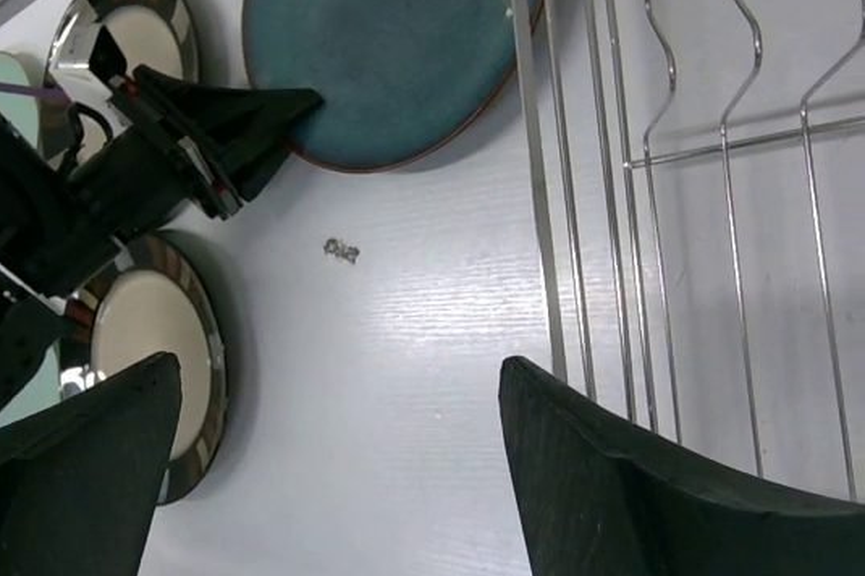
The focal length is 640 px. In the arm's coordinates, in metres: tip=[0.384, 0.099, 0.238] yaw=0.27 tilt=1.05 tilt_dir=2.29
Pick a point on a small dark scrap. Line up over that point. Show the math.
Small dark scrap: pixel (343, 249)
Where the gripper would land: (608, 333)
Offset right in the picture ≈ -0.167 m
Offset up in the picture ≈ 0.050 m
Picture right, in the arm's axes = (cos(yaw), sin(yaw)) = (cos(0.27), sin(0.27)) = (0.964, 0.267)
Picture up, in the arm's axes = (-sin(yaw), cos(yaw)) = (-0.267, 0.964)
Move = offset right × picture right + offset up × picture up = -0.167 × (0.964, 0.267) + 0.050 × (-0.267, 0.964) = (-0.174, 0.004) m
Target = tip + move = (0.384, 0.099) + (-0.174, 0.004) = (0.210, 0.103) m
Distance to move = √((-0.174)² + 0.004²) = 0.174 m
Lined up before the move (within 0.02 m)? 0.174 ≥ 0.02, so no
